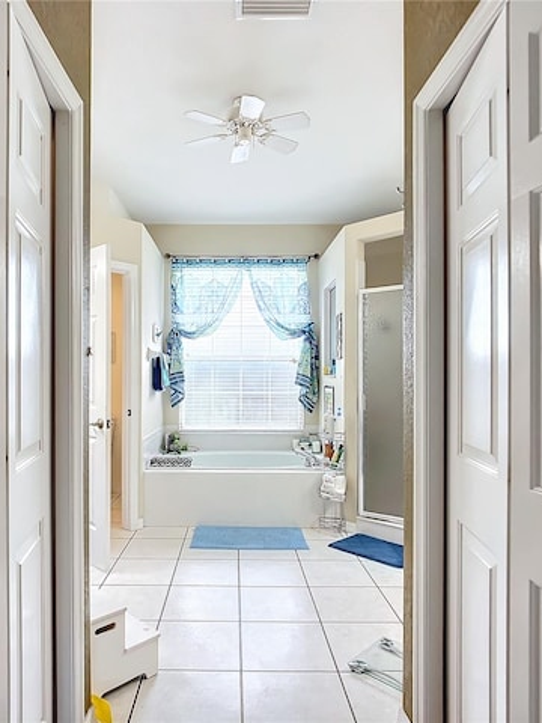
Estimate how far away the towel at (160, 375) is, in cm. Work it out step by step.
Endpoints: (160, 353), (161, 391)
Real size ≈ 36.3 cm
Apparent size = sqrt((161 - 160)^2 + (391 - 353)^2) = 38 px
Focal length ≈ 510 px
Distance = focal length * real size / apparent size = 510 * 36.3 / 38 = 487.2 cm
